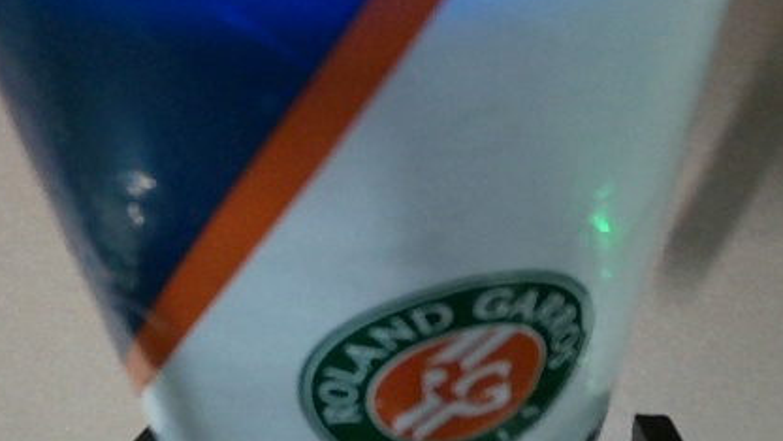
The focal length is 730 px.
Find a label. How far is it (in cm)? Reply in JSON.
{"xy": [439, 377], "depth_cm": 6.5}
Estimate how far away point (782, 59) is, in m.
0.122
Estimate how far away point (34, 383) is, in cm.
20.3
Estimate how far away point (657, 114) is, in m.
0.111
